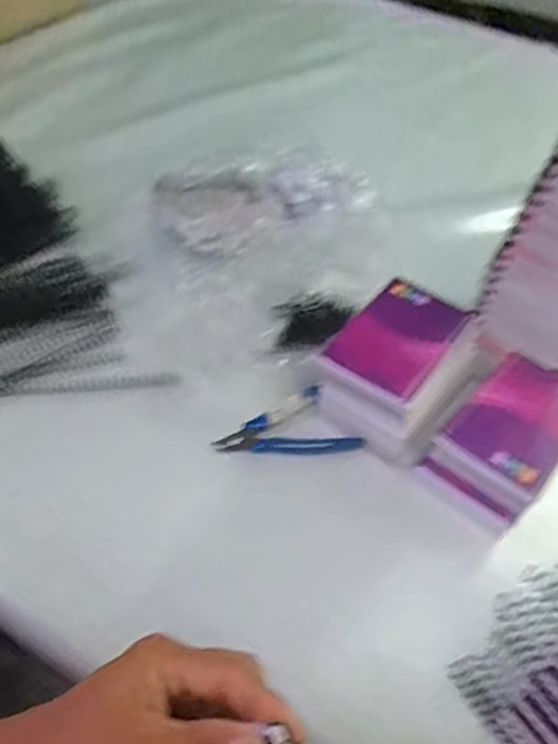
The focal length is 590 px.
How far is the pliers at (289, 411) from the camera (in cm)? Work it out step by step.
Edge pixels: (211, 446), (320, 385)
Actual size parallel to the image plane: about 10.2 cm
Apparent size = sqrt((320 - 211)^2 + (446 - 385)^2) = 125 px
Distance from the camera = focal length * actual size / apparent size = 590 * 10.2 / 125 = 48.1 cm
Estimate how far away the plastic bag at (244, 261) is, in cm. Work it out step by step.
Edge pixels: (141, 263), (374, 263)
Actual size parallel to the image plane: about 22.4 cm
Apparent size = 374 - 141 = 233 px
Distance from the camera = focal length * actual size / apparent size = 590 * 22.4 / 233 = 56.7 cm
